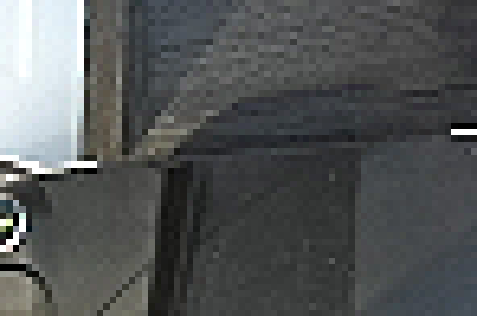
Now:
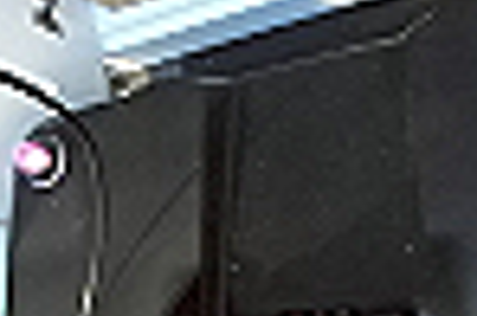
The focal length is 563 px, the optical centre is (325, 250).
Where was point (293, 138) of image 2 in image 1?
[247, 232]
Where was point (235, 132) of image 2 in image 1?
[193, 216]
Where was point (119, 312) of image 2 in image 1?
out of view
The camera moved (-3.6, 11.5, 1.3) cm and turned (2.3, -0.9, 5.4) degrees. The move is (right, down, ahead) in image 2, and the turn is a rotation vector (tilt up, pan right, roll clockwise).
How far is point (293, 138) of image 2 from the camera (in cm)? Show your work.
In image 1: (247, 232)
Lens distortion: small
Corrected for the turn = (247, 232) rotated by (-2.3, 0.9, -5.4) degrees = (256, 262)
Parallax in y = 262 - 138 = 124 px
Pixels from centre = 262 - 250 = 12 px
Depth = (focal length * move down - pixels from centre * move ahead) / parallax = (563 * 11.5 - 12 * 1.3) / 124 = (6474.5 - 15.6) / 124 = 6458.9 / 124 = 52.1 cm
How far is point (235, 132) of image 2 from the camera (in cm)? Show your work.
In image 1: (193, 216)
Lens distortion: small
Corrected for the turn = (193, 216) rotated by (-2.3, 0.9, -5.4) degrees = (201, 251)
Parallax in y = 251 - 132 = 119 px
Pixels from centre = 251 - 250 = 1 px
Depth = (focal length * move down - pixels from centre * move ahead) / parallax = (563 * 11.5 - 1 * 1.3) / 119 = (6474.5 - 1.3) / 119 = 6473.2 / 119 = 54.4 cm
